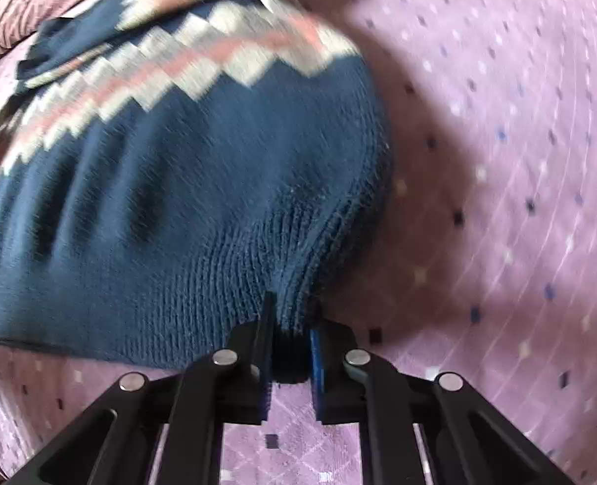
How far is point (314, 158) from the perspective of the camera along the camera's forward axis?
14.4 centimetres

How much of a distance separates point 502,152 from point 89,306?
27.1cm

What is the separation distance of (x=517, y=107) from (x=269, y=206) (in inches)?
7.71

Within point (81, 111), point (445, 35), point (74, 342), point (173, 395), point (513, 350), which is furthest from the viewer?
point (81, 111)

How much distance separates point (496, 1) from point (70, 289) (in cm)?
49.9

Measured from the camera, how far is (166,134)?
18.3 centimetres

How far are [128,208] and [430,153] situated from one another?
181mm

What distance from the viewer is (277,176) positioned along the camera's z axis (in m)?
0.146

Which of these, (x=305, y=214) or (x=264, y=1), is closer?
(x=305, y=214)

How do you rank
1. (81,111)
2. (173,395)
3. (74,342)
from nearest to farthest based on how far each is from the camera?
1. (173,395)
2. (74,342)
3. (81,111)

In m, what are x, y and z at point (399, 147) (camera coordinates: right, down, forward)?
(0.060, -0.055, 0.166)

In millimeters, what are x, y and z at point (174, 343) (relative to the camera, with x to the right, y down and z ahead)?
(-61, 51, 137)

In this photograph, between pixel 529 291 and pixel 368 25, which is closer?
pixel 529 291

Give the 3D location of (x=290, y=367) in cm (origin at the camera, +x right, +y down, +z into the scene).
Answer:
(-0.3, 4.5, 10.2)

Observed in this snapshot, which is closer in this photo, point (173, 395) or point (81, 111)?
point (173, 395)

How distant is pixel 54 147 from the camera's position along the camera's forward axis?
212 mm

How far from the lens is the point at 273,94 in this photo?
175 mm

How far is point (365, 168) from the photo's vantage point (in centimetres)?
13.0

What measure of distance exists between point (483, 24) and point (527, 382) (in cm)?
31.0

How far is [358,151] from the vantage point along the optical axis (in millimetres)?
136

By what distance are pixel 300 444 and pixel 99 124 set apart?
27.6 centimetres

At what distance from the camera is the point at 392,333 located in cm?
13.5

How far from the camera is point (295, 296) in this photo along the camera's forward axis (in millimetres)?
110
